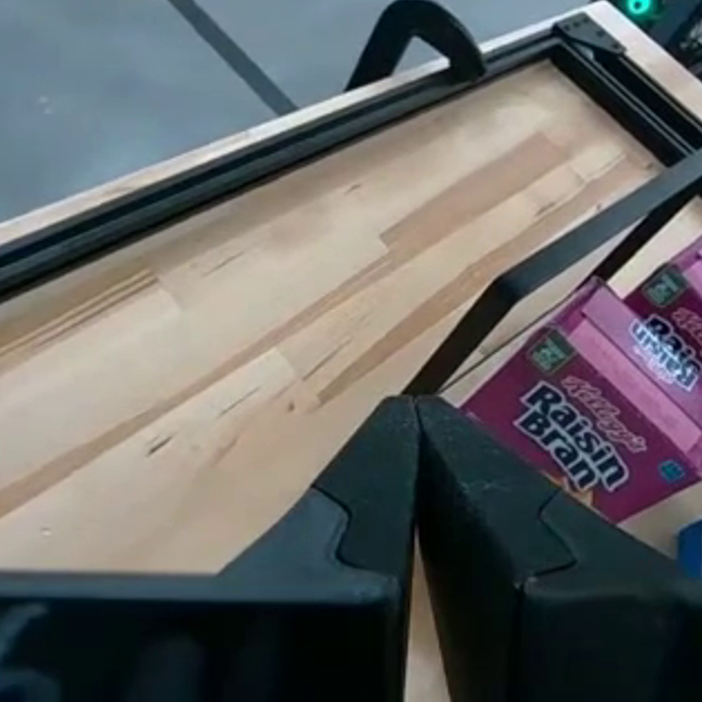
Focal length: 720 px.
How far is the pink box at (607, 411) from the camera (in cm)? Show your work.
Actual span ≈ 7.4 cm
Endpoints: (527, 341), (691, 485)
Span in the image = √((691 − 527)² + (485 − 341)²) = 218 px
Depth = focal length × actual span ÷ span in the image = 720 × 7.4 ÷ 218 = 24.4 cm
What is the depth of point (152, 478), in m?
0.35
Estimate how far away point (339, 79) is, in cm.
207.9
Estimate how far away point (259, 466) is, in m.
0.37
